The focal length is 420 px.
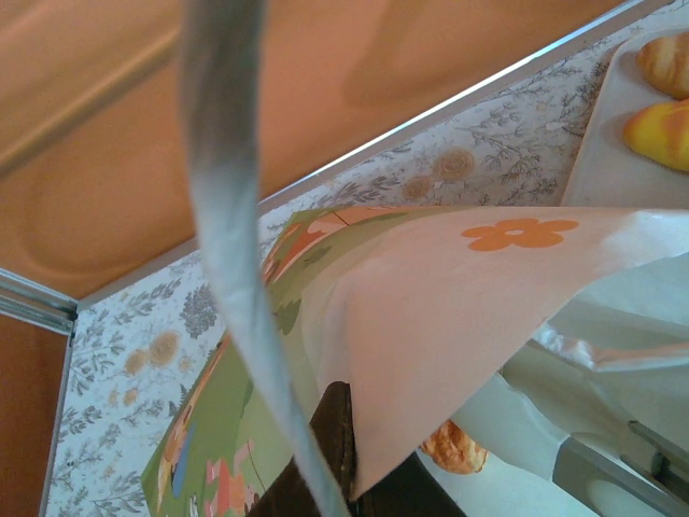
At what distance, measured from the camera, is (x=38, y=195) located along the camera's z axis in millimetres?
451

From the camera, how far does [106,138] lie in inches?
16.46

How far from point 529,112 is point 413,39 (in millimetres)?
132

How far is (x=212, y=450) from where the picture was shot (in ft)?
0.650

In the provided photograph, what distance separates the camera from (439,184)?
1.307 feet

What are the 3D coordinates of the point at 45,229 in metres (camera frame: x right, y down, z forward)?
(-0.353, -0.032, 0.490)

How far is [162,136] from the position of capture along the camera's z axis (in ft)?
1.416

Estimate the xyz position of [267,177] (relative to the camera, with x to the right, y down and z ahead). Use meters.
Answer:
(-0.093, -0.096, 0.502)

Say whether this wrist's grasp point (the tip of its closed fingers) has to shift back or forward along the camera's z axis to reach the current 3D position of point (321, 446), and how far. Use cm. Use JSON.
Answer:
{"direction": "back", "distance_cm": 3.1}

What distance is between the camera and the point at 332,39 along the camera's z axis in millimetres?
393

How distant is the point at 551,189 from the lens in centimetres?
34.7

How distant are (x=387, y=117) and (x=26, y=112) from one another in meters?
0.352

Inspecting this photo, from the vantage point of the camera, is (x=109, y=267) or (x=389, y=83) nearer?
(x=389, y=83)

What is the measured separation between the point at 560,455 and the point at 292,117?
1.256 ft

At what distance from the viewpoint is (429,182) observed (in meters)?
0.405

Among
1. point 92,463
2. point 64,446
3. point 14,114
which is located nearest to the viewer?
point 14,114

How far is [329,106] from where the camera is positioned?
17.61 inches

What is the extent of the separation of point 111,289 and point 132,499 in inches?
10.76

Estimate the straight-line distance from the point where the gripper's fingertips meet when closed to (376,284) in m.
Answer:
0.047

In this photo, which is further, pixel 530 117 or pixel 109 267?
pixel 109 267

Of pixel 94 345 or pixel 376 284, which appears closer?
pixel 376 284

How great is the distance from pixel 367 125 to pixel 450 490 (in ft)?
1.206

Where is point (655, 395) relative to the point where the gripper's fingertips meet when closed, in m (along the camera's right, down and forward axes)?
(0.183, 0.050, 0.152)

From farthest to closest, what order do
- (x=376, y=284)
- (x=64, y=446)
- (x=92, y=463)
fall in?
(x=64, y=446) > (x=92, y=463) > (x=376, y=284)

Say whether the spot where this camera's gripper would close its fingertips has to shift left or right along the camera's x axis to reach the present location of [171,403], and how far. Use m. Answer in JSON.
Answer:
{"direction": "left", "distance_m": 0.174}

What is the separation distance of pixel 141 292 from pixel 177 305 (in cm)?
7.1

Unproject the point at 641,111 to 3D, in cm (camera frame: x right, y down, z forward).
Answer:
(22.8, -11.2, 31.9)
